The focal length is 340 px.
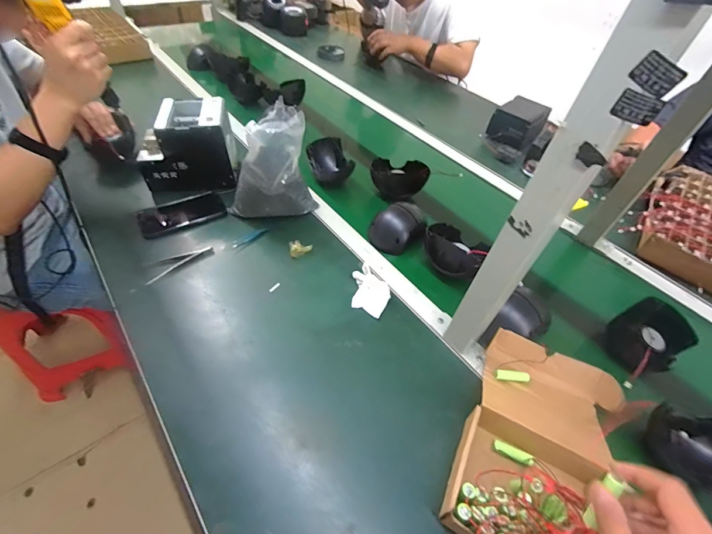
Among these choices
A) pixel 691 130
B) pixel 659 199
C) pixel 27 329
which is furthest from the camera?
pixel 27 329

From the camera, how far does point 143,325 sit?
52.1 centimetres

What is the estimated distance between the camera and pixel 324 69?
4.561ft

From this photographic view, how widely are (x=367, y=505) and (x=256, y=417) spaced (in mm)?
176

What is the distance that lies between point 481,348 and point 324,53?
4.360ft

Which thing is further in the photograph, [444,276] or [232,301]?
[444,276]

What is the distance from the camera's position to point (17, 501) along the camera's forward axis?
0.931 meters

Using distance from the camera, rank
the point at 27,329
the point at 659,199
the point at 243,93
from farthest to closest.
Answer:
the point at 27,329
the point at 243,93
the point at 659,199

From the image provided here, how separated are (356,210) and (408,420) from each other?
51.9 centimetres

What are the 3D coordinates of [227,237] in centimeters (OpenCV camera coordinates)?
(-25.3, -5.8, 66.6)

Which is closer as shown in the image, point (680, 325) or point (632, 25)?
point (632, 25)

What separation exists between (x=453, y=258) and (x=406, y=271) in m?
0.148

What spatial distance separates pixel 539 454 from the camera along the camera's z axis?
0.430m

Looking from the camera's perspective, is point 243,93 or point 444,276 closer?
point 444,276

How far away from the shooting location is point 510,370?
508 mm

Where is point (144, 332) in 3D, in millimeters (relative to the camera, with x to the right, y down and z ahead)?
(-323, 100, 514)

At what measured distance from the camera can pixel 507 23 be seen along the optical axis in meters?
1.273

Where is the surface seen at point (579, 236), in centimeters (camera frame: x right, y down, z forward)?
(48.4, -6.7, 75.5)

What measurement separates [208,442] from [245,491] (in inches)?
3.06

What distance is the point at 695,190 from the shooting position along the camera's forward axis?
84.9cm

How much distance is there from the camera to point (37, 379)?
109.2 cm

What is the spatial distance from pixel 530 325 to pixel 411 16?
1308 millimetres

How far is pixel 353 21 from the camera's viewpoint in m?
1.649
